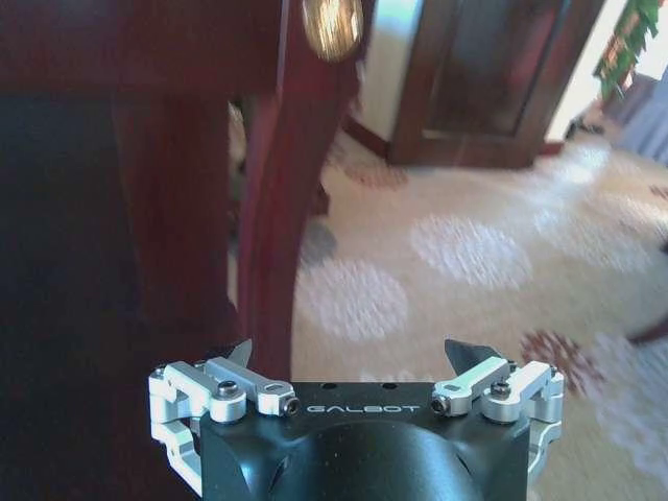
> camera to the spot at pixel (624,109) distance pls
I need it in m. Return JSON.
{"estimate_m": 3.40}
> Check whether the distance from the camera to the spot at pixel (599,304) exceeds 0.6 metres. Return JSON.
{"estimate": true}
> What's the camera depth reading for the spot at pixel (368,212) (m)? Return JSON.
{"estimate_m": 1.55}
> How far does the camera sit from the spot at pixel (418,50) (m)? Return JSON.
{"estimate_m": 1.71}
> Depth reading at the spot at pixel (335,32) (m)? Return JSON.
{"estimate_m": 0.27}
